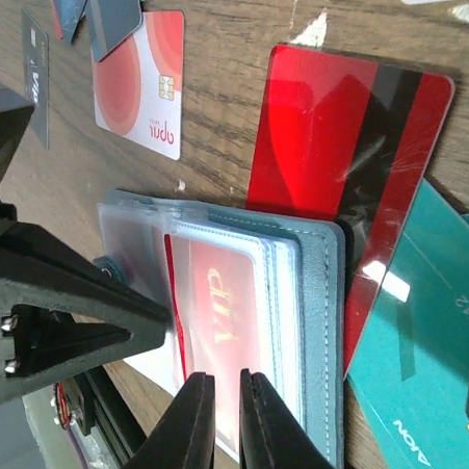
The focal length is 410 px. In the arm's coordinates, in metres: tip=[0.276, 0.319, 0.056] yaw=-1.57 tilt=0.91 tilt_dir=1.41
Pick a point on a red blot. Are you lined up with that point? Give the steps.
Red blot: at (121, 87)
Spot straight below the gripper: (323, 347)
Error right in the picture ~ -0.130 m
Error up in the picture ~ 0.076 m
Picture right, in the arm's axes = (cos(yaw), sin(yaw)) = (cos(-1.57), sin(-1.57)) = (0.001, -1.000)
Picture up, in the arm's axes = (-sin(yaw), cos(yaw)) = (1.000, 0.001)
Move = error right * picture right + error up * picture up = -0.130 * (0.001, -1.000) + 0.076 * (1.000, 0.001) = (0.076, 0.130) m
Goal = tip + move = (0.276, 0.319) + (0.076, 0.130) = (0.352, 0.449) m
Length of the move = sqrt(0.076**2 + 0.130**2) = 0.151 m
Lined up (within 0.02 m)? 0.151 >= 0.02, so no
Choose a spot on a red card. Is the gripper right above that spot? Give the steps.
Red card: at (347, 136)
Spot straight below the gripper: (323, 347)
Error right in the picture ~ -0.002 m
Error up in the picture ~ 0.058 m
Picture right, in the arm's axes = (cos(yaw), sin(yaw)) = (cos(-1.57), sin(-1.57)) = (0.001, -1.000)
Picture up, in the arm's axes = (-sin(yaw), cos(yaw)) = (1.000, 0.001)
Move = error right * picture right + error up * picture up = -0.002 * (0.001, -1.000) + 0.058 * (1.000, 0.001) = (0.058, 0.002) m
Goal = tip + move = (0.276, 0.319) + (0.058, 0.002) = (0.334, 0.321) m
Length of the move = sqrt(0.058**2 + 0.002**2) = 0.058 m
Lined up (within 0.02 m)? 0.058 >= 0.02, so no
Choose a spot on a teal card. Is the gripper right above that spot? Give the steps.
Teal card: at (420, 386)
Spot straight below the gripper: (323, 347)
Error right in the picture ~ 0.025 m
Error up in the picture ~ -0.001 m
Picture right, in the arm's axes = (cos(yaw), sin(yaw)) = (cos(-1.57), sin(-1.57)) = (0.001, -1.000)
Picture up, in the arm's axes = (-sin(yaw), cos(yaw)) = (1.000, 0.001)
Move = error right * picture right + error up * picture up = 0.025 * (0.001, -1.000) + (-0.001) * (1.000, 0.001) = (-0.001, -0.025) m
Goal = tip + move = (0.276, 0.319) + (-0.001, -0.025) = (0.275, 0.294) m
Length of the move = sqrt((-0.001)**2 + (-0.025)**2) = 0.025 m
Lined up (within 0.02 m)? 0.025 >= 0.02, so no
